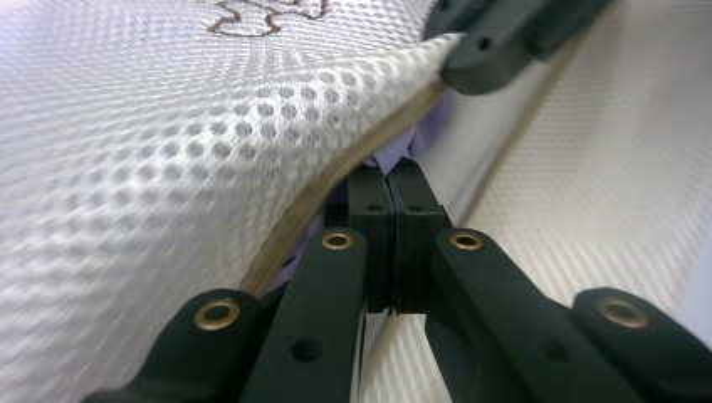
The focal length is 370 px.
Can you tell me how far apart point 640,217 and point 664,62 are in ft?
0.333

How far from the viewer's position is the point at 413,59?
9.2 cm

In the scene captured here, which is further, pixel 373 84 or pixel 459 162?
pixel 459 162

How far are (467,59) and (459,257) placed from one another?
0.057 meters

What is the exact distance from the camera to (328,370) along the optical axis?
0.041 metres

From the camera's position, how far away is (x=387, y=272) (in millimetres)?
76

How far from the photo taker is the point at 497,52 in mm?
90

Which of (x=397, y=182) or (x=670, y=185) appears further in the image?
(x=670, y=185)

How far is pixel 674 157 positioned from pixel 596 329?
0.546ft

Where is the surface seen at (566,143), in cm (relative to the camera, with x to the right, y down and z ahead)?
(9.9, -2.8, 17.0)

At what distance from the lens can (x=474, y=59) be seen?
0.302ft

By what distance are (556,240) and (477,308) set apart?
116 millimetres

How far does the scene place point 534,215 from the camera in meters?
0.152

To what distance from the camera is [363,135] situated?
0.087 meters

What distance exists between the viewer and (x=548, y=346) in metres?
0.044

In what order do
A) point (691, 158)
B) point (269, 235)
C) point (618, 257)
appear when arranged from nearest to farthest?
point (269, 235)
point (618, 257)
point (691, 158)

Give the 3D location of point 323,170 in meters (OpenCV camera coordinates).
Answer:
(-0.008, -0.007, 0.084)

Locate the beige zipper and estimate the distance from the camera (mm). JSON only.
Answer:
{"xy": [301, 214], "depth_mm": 86}
